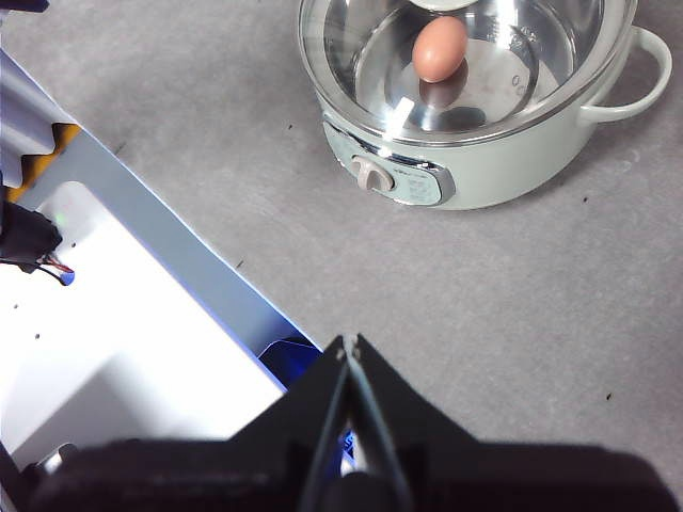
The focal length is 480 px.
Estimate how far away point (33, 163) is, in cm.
161.6
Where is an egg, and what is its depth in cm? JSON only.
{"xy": [440, 48], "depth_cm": 40.7}
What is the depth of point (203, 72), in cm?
57.4
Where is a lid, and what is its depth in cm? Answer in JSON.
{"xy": [537, 52], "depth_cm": 43.7}
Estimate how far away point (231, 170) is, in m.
0.524
